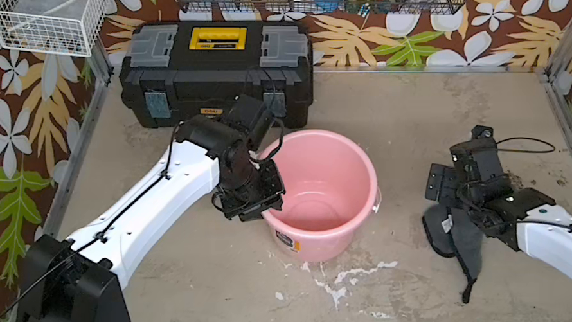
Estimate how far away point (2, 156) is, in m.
0.853
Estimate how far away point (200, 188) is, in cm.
55.5
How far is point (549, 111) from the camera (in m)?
1.168
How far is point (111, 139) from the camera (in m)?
1.112
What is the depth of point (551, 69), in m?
1.249
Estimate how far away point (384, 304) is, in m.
0.861
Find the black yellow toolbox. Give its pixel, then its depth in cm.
(178, 74), 98.3 cm
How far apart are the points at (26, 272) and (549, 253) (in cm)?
57.4
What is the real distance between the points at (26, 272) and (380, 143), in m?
0.787
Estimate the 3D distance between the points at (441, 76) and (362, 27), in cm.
24.7
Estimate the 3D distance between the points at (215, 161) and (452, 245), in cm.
55.0
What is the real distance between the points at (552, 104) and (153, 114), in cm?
97.5
